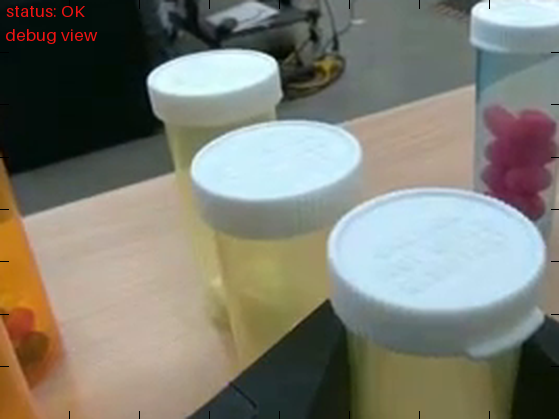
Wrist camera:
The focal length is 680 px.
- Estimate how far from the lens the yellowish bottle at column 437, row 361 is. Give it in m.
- 0.077 metres from the camera.
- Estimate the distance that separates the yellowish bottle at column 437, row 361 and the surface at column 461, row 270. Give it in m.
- Close to 0.011 metres.
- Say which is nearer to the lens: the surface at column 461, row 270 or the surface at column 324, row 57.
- The surface at column 461, row 270 sits closer.
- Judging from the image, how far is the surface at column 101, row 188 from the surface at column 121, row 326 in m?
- It's about 2.236 metres.
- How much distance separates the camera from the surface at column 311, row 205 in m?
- The depth is 0.093 metres.
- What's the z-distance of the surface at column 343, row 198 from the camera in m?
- Close to 0.095 metres.
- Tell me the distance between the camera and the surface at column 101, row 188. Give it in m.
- Its depth is about 2.342 metres.
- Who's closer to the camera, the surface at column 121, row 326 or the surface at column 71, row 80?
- the surface at column 121, row 326
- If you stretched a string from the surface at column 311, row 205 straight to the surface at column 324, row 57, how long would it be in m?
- The distance is about 3.028 metres.
